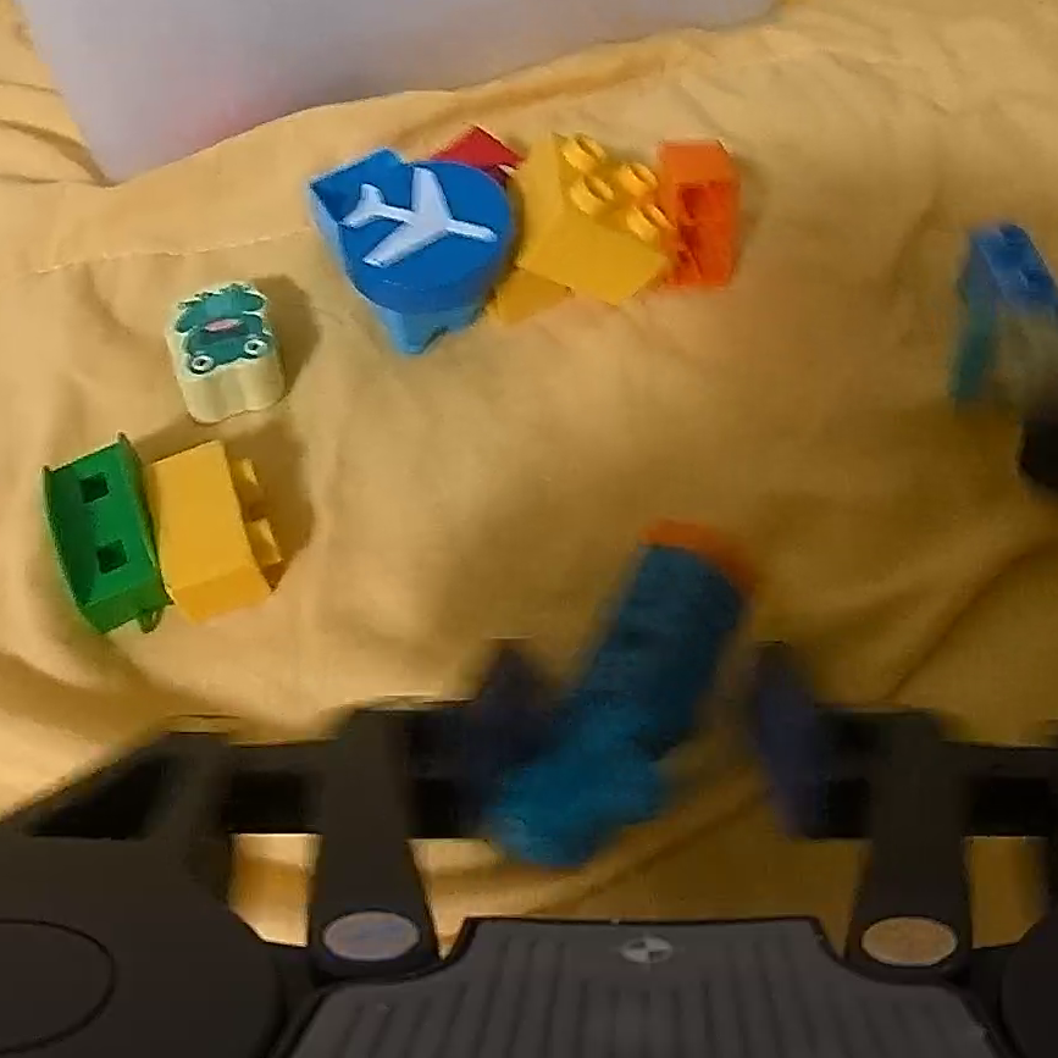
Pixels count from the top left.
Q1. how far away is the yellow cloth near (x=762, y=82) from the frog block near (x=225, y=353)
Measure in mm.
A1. 169 millimetres.

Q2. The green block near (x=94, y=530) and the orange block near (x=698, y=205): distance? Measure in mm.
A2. 144 millimetres.

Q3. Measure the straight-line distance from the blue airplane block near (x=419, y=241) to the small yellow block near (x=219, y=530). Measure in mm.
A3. 70 millimetres.

